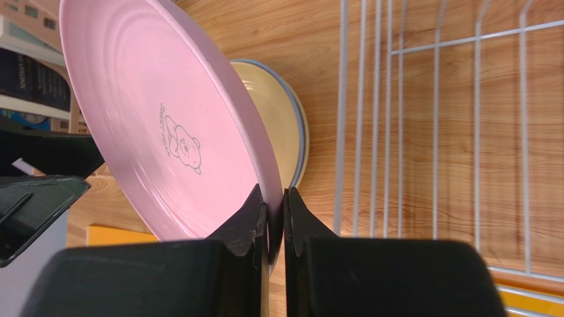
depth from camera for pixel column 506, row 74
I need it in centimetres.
24.3 centimeters

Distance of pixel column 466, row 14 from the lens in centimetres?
26.1 centimeters

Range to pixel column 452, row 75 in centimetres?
26.5 centimeters

